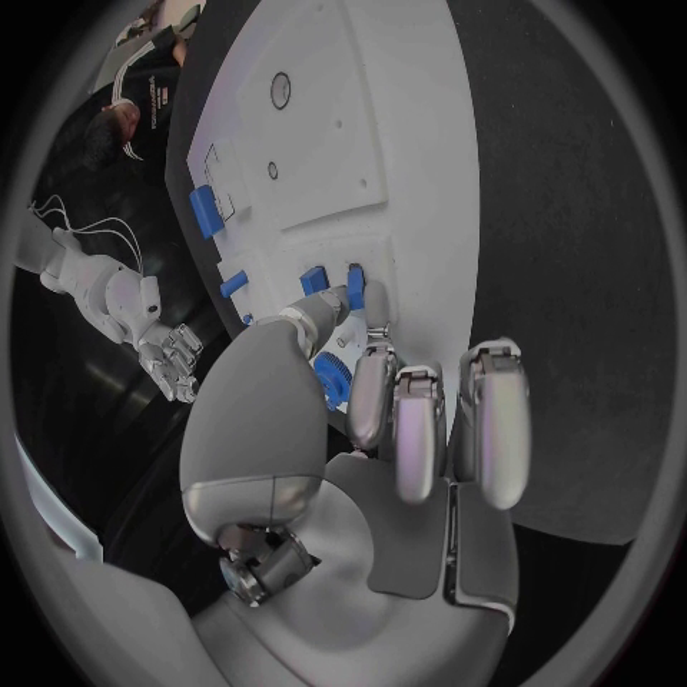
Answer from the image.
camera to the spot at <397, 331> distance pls 6.0 inches
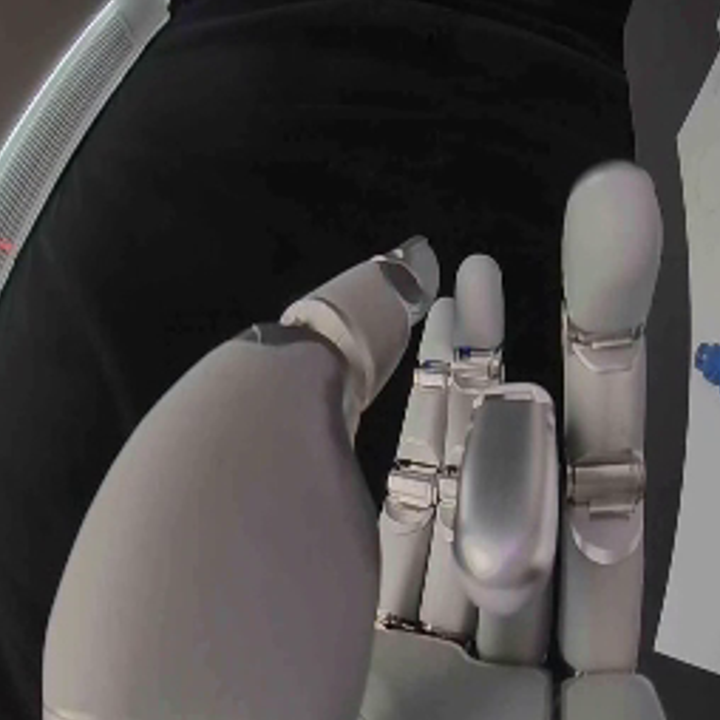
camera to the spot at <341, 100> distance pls 31.9 inches
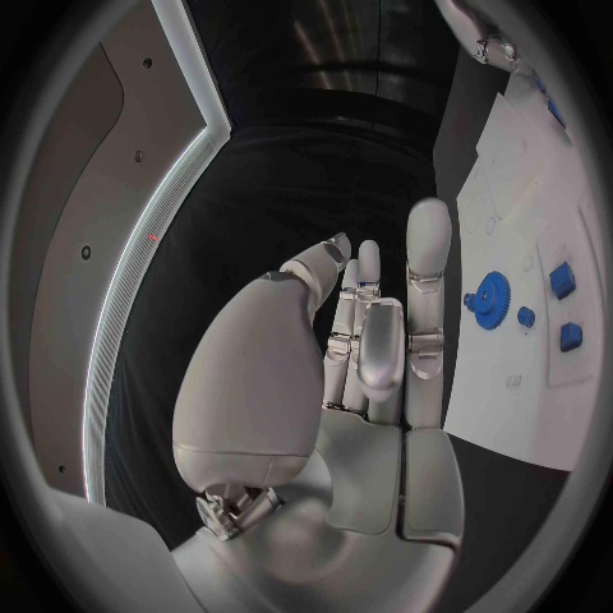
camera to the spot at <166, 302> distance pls 34.0 inches
